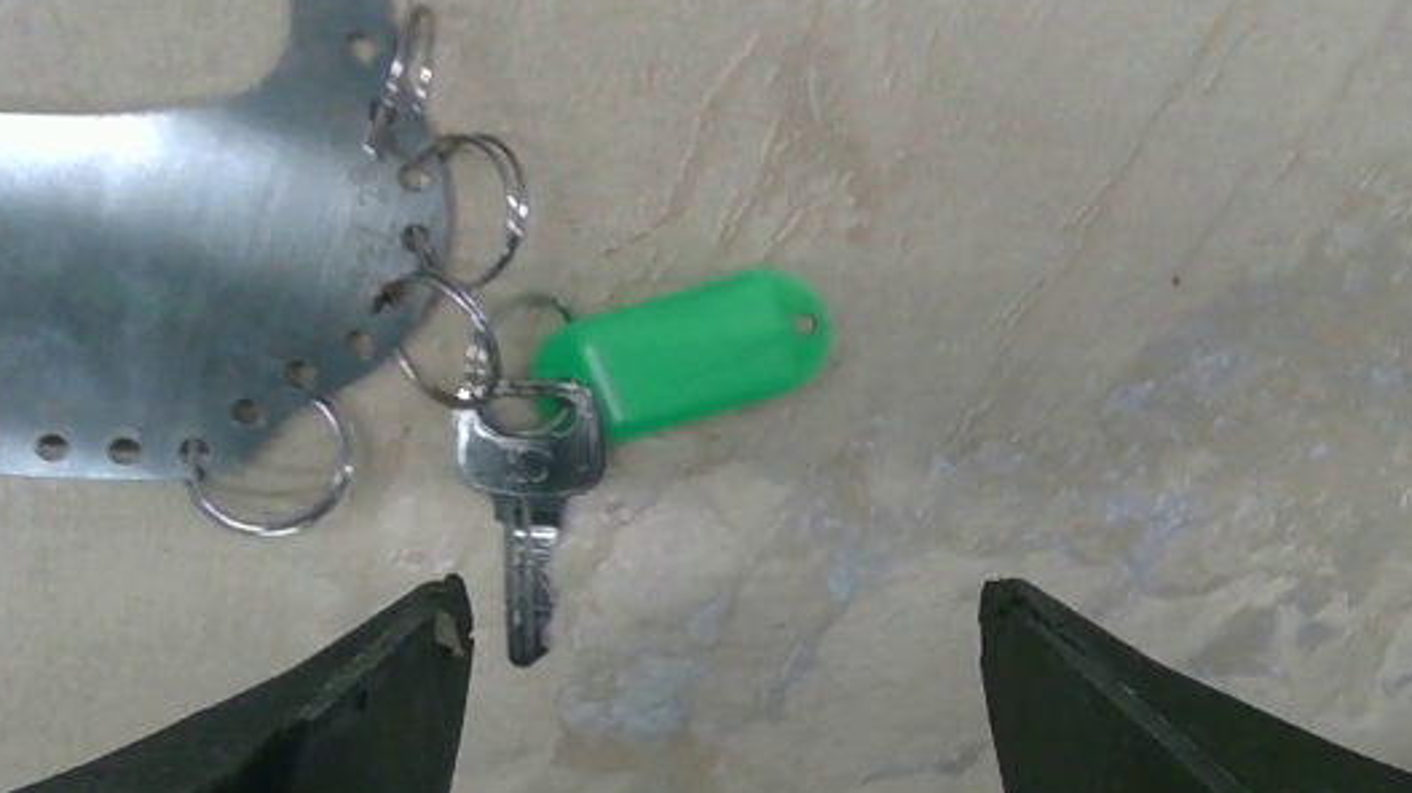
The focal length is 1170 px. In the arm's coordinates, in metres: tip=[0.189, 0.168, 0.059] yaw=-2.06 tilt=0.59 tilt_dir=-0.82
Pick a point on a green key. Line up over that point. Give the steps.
Green key: at (708, 349)
Spot straight below the gripper: (663, 469)
Offset right in the picture ≈ 0.006 m
Offset up in the picture ≈ 0.023 m
Picture right, in the arm's axes = (cos(yaw), sin(yaw)) = (cos(-2.06), sin(-2.06)) = (-0.470, -0.883)
Picture up, in the arm's axes = (-sin(yaw), cos(yaw)) = (0.883, -0.470)
Move = offset right × picture right + offset up × picture up = 0.006 × (-0.470, -0.883) + 0.023 × (0.883, -0.470) = (0.017, -0.016) m
New position = tip + move = (0.189, 0.168) + (0.017, -0.016) = (0.206, 0.152) m
Distance to move = √(0.017² + (-0.016)²) = 0.023 m
Lined up before moving (within 0.02 m)? 0.023 ≥ 0.02, so no
